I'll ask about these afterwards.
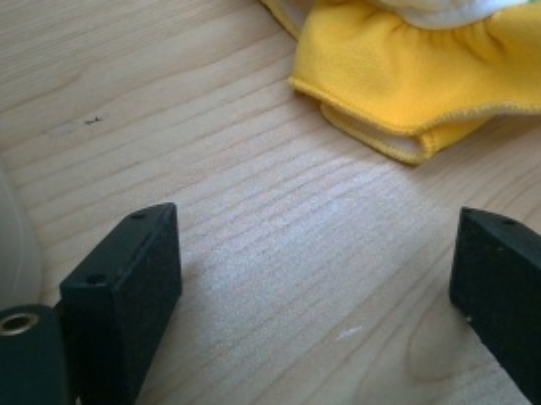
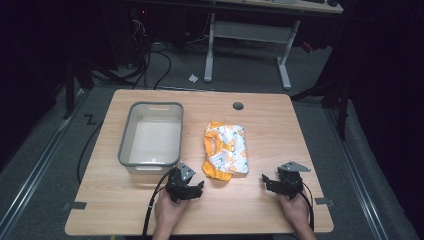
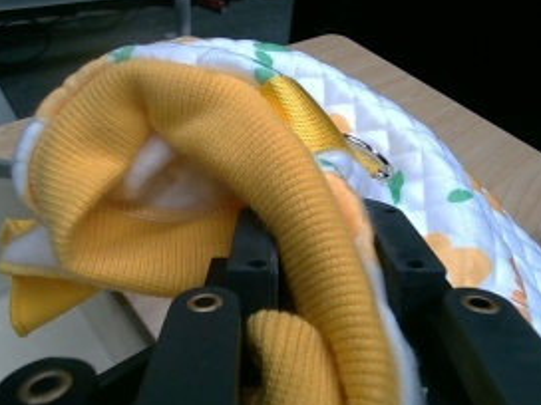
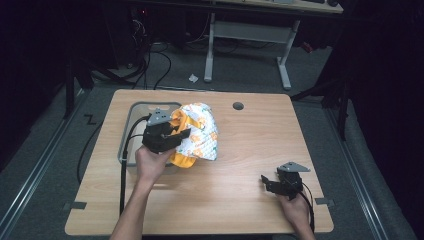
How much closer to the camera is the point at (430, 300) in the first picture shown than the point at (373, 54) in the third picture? 497 mm
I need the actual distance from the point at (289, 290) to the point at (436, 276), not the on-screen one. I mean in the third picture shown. Approximately 28 mm
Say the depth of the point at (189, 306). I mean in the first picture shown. Approximately 103 mm
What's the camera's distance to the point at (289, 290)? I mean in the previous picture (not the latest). Approximately 86 mm
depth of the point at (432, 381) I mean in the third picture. Approximately 72 mm
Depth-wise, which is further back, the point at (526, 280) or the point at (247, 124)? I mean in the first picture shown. The point at (247, 124)
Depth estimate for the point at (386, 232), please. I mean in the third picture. Approximately 90 mm
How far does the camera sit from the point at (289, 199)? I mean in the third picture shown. Approximately 86 mm
